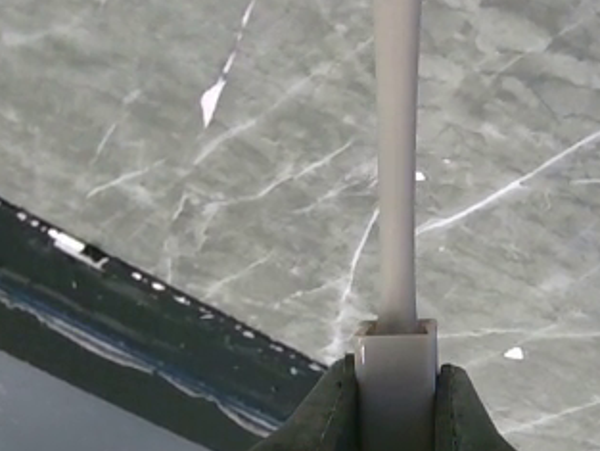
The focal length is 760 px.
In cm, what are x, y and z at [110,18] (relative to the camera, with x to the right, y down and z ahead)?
(-7.2, -7.9, 31.3)

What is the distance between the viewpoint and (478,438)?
0.10 metres

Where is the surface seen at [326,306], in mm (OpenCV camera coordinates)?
(14, 40, 371)

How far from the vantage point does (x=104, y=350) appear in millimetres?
442

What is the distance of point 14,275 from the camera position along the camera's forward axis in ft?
1.42

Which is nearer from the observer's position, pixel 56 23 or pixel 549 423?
pixel 56 23

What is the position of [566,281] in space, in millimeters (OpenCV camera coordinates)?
(115, 24, 313)

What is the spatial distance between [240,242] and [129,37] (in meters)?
0.10

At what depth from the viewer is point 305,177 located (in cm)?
32.8

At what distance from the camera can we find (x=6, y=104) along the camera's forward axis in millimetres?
360

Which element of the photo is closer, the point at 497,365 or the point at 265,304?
the point at 497,365

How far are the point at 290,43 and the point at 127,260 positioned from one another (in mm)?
159

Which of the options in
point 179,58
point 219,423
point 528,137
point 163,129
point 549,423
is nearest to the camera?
point 528,137

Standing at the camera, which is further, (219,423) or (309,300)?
(219,423)

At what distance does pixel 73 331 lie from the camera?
441mm

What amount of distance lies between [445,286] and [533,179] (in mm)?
72

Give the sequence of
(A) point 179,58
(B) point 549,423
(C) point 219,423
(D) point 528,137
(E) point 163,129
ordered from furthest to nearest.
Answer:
(C) point 219,423 → (B) point 549,423 → (E) point 163,129 → (A) point 179,58 → (D) point 528,137

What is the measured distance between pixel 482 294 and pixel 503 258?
2.4 centimetres

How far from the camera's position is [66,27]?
32.3 cm

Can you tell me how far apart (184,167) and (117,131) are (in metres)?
0.03

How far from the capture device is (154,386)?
0.45 meters

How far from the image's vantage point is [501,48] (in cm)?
26.3

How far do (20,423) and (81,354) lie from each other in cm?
11.3
